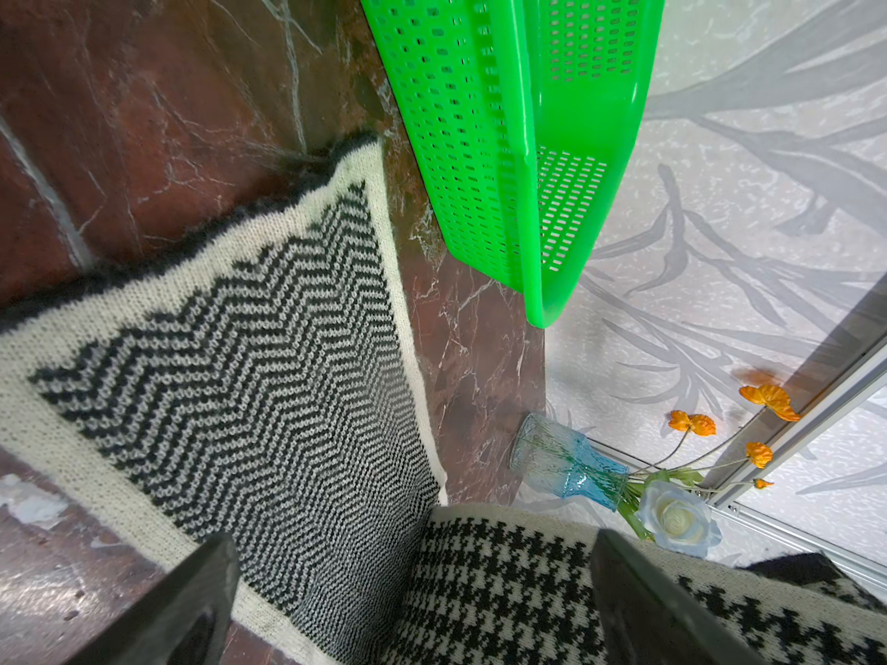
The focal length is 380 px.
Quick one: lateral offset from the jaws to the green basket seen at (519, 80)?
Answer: right 0.040 m
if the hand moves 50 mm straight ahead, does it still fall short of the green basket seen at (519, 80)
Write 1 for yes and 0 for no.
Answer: 1
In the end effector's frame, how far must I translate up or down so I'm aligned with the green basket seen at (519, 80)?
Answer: up 0.104 m
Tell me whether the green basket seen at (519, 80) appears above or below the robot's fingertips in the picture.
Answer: above
